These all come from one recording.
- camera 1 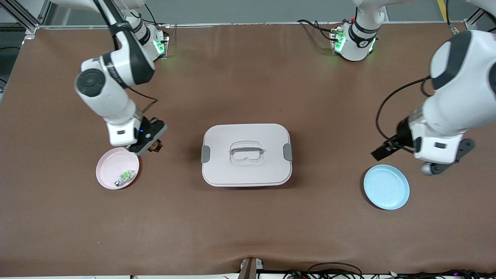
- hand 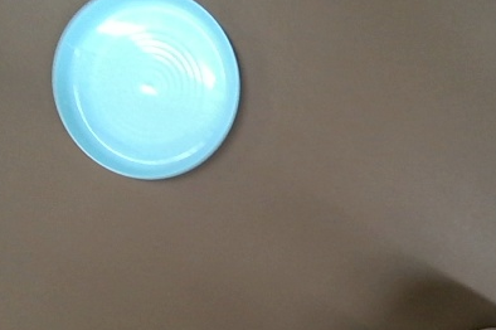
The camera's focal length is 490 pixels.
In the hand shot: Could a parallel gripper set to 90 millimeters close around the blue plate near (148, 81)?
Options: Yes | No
No
